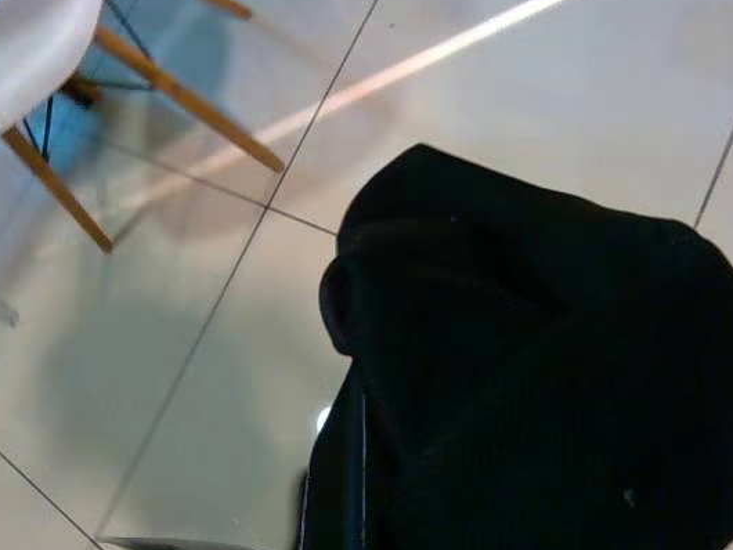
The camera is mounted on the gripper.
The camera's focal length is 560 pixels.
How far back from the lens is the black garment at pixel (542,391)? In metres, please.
0.070 metres
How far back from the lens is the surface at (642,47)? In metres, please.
0.805 metres
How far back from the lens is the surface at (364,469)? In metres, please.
0.067 metres
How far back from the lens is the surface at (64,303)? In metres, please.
1.087 metres
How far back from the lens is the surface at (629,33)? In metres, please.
0.816 metres
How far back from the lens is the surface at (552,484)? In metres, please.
0.065 metres
